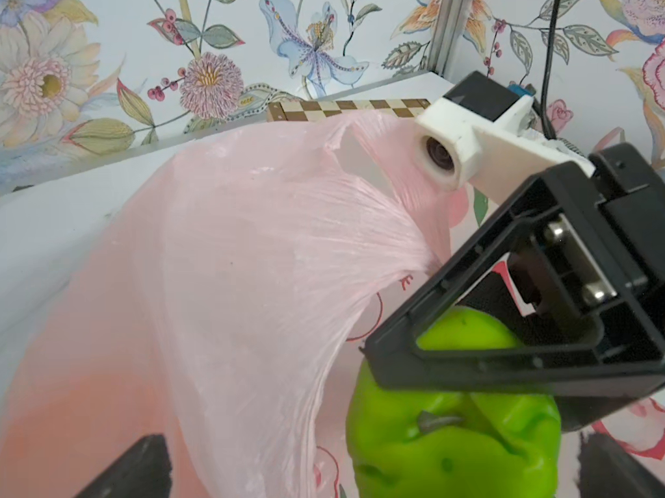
1. aligned with the green fruit at (454,475) within 20 mm? Answer yes or no.
No
2. Let me know the depth of the green fruit at (454,475). Use mm.
118 mm
